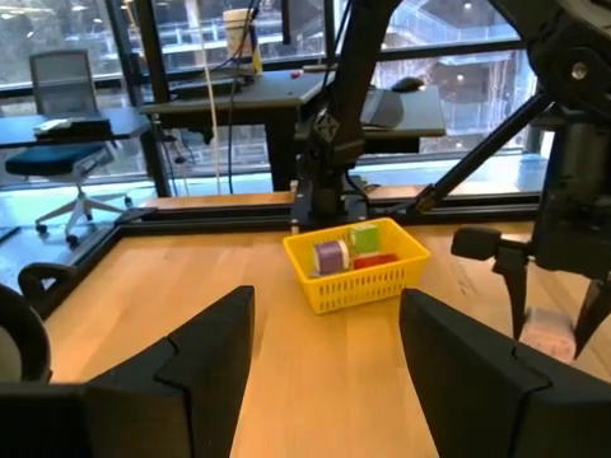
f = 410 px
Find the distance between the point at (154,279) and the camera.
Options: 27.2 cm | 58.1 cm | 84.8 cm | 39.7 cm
58.1 cm
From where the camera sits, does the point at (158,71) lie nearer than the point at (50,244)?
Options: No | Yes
Yes
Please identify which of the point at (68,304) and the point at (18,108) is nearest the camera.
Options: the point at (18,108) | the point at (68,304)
the point at (68,304)
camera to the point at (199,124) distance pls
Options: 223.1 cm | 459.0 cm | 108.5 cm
108.5 cm
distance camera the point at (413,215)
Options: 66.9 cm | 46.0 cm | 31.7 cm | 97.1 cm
66.9 cm
